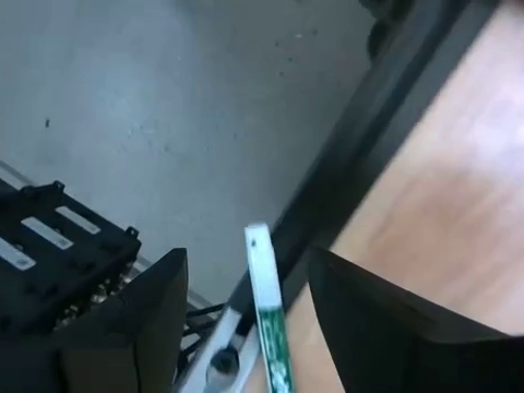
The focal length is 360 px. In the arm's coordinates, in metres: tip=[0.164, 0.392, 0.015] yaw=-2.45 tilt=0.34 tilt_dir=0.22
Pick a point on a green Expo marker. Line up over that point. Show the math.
Green Expo marker: pixel (260, 249)
Spot straight below the gripper: (259, 238)
Gap right in the image ≈ 0.000 m
Gap up in the image ≈ -0.004 m
Image right, in the arm's axes = (cos(yaw), sin(yaw)) = (cos(-2.45), sin(-2.45)) = (-0.770, -0.638)
Image up, in the arm's axes = (-sin(yaw), cos(yaw)) = (0.638, -0.770)
Move = gap right × image right + gap up × image up = 0.000 × (-0.770, -0.638) + (-0.004) × (0.638, -0.770) = (-0.003, 0.003) m
Target = tip + move = (0.164, 0.392) + (-0.003, 0.003) = (0.161, 0.395) m
Distance to move = √((-0.003)² + 0.003²) = 0.004 m
Lined up already (within 0.02 m)? 0.004 < 0.02, so yes
